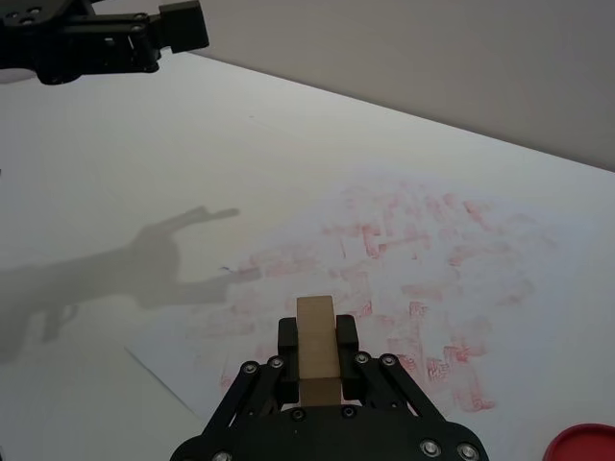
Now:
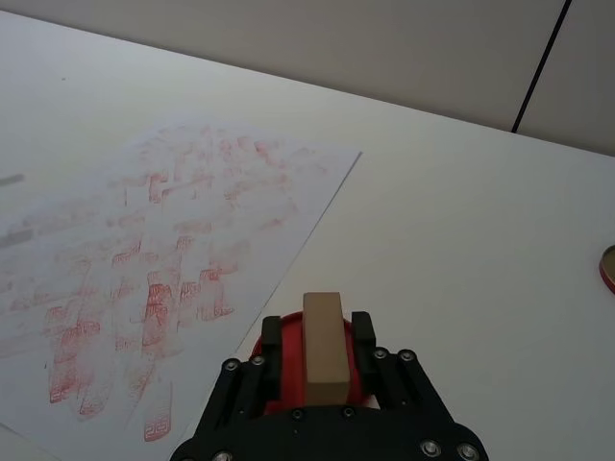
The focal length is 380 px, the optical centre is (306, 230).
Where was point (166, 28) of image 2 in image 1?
[348, 75]
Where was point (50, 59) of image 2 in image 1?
[239, 98]
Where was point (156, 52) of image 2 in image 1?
[333, 96]
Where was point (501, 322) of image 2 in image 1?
out of view
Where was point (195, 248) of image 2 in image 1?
[430, 317]
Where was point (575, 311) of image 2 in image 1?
out of view
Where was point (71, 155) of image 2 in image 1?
[278, 194]
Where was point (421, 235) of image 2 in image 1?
out of view
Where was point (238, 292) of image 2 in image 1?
[494, 381]
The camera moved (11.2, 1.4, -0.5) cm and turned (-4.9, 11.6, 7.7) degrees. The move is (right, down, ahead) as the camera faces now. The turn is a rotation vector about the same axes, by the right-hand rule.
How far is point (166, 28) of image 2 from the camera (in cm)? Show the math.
In image 1: (348, 75)
Lens distortion: small
With the camera's turn undone = (348, 75) rotated by (4.9, -11.6, -7.7) degrees = (247, 36)
Shift in x = 247 - 166 = 81 px
Pixels from centre = 247 - 306 = -59 px
Depth = (focal length * move right - pixels from centre * move ahead) / shift = (380 * 11.2 - (-59) * (-0.5)) / 81 = (4256 - 29.5) / 81 = 4226.5 / 81 = 52.2 cm
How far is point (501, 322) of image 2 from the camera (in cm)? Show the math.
In image 1: out of view, so can't triangulate
Estimated depth ≈ 22.5 cm
